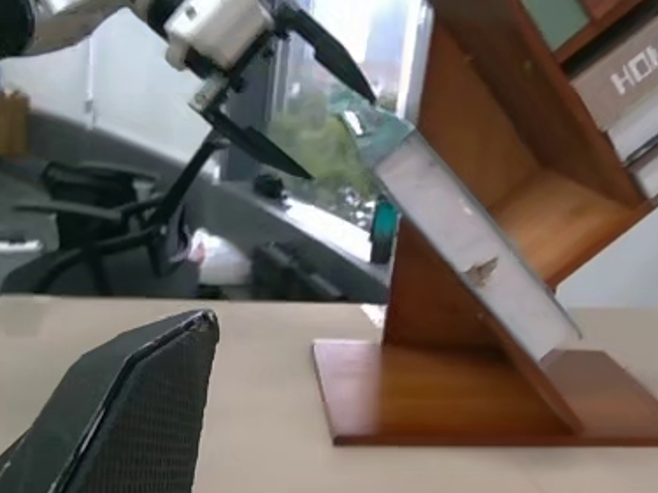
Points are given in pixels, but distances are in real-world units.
The distance separating point (578, 123) and point (536, 27) is roughly 70mm.
Point (516, 481) is at a depth of 404mm.
From where the picture was taken, point (578, 123) is about 409mm away.
The camera sees point (536, 27) at a depth of 374mm.
The distance of point (516, 481) from point (444, 223) is about 160mm.
